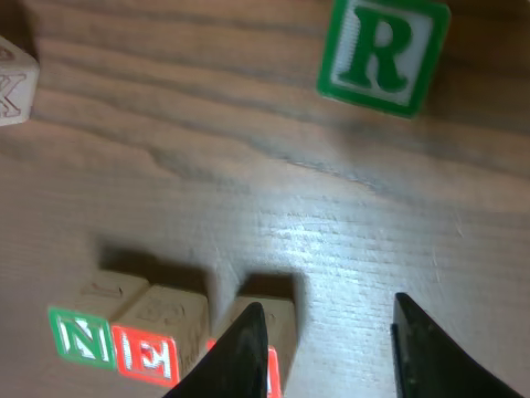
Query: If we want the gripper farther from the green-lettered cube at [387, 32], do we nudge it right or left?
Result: Left
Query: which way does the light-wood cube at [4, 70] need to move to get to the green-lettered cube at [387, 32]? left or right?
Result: Right
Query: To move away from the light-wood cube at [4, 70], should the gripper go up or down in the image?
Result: Down
